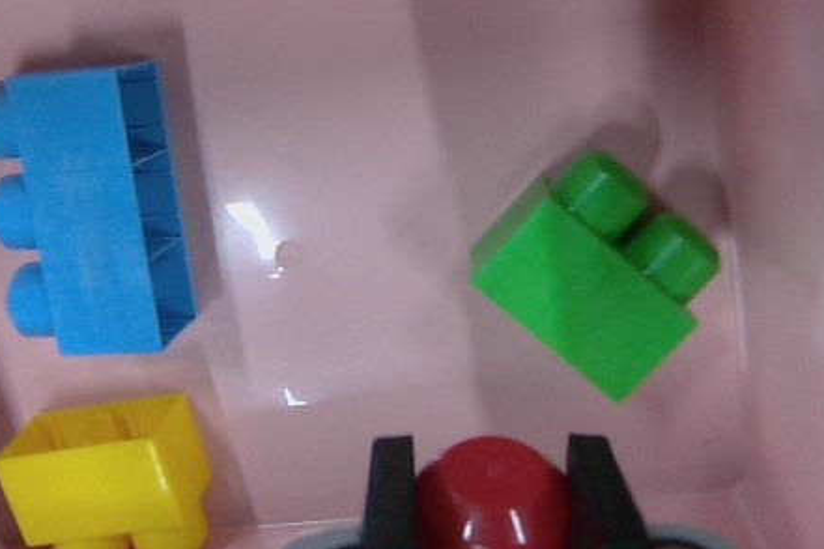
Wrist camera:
how far to the green block at (591,279) from the fingertips
Answer in metres.
=> approx. 0.115 meters
What's the range from the camera to the red block at (496,534) (metres)?
=> approx. 0.134 meters
